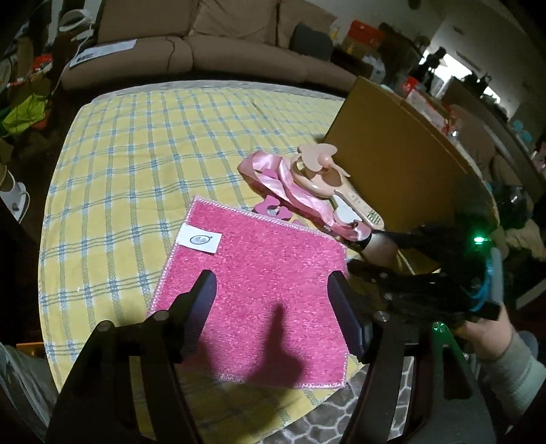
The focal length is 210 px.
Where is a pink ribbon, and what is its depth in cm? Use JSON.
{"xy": [266, 170], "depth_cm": 23.9}
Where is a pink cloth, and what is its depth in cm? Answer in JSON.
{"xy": [272, 330], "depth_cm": 15.5}
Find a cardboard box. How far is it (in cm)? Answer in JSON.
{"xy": [402, 165], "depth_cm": 23.3}
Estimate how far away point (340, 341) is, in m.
0.164
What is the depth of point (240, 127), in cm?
30.3
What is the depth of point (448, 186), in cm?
18.3
